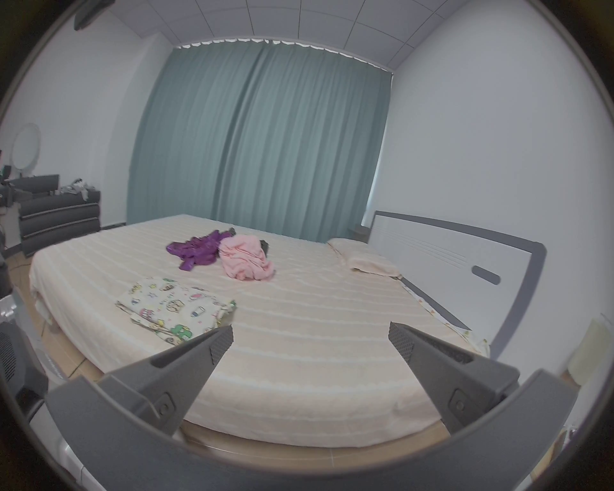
Which of the spot at pixel 334,239 and the spot at pixel 314,332 is the camera farther from? The spot at pixel 334,239
Say the depth of the spot at pixel 208,144. About 1.56 meters
please estimate depth for the spot at pixel 318,129 About 1.62 meters
ok so the spot at pixel 385,212 and the spot at pixel 258,224, which one is further away from the camera in this shot The spot at pixel 258,224
